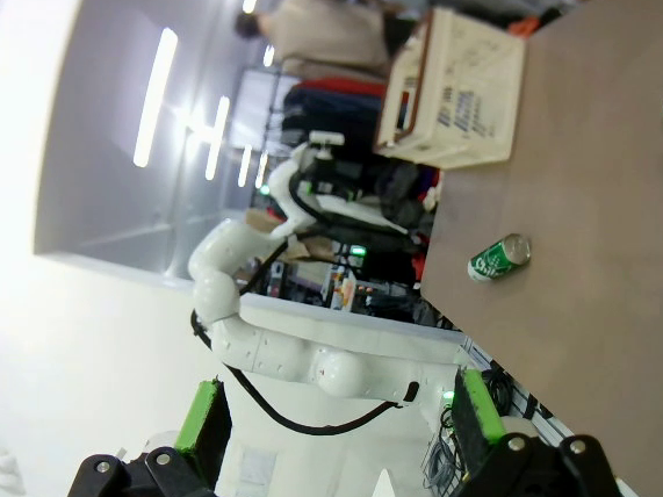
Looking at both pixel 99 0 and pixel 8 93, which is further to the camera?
pixel 99 0

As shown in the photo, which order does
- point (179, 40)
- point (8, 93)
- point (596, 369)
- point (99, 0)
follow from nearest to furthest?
1. point (596, 369)
2. point (8, 93)
3. point (99, 0)
4. point (179, 40)

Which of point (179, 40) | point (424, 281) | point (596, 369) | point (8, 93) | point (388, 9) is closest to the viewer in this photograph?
point (596, 369)

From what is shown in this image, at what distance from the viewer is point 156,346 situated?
5.283ft

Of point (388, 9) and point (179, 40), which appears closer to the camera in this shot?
point (388, 9)

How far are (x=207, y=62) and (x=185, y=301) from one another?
8.007 ft

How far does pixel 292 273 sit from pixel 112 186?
1349 millimetres

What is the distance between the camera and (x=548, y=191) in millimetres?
584

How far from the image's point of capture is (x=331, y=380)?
845 mm

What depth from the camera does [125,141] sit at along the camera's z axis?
89.96 inches

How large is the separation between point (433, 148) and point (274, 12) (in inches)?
65.66

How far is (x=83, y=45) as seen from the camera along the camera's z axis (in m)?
1.653

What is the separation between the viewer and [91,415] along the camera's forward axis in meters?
1.624

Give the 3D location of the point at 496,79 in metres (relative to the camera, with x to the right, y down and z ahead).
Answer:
(0.302, -0.310, 0.694)

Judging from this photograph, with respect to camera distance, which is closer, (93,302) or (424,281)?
(424,281)

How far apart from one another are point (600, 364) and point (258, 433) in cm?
156.0

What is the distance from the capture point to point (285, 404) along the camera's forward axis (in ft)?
5.455

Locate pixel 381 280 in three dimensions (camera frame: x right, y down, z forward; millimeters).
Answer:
(296, 189, 2489)

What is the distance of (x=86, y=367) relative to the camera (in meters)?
1.601

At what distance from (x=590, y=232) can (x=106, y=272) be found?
1719mm

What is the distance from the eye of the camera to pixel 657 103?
355 millimetres

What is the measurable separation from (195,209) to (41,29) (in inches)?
88.67

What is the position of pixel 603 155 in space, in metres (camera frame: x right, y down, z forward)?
(0.348, -0.120, 0.456)
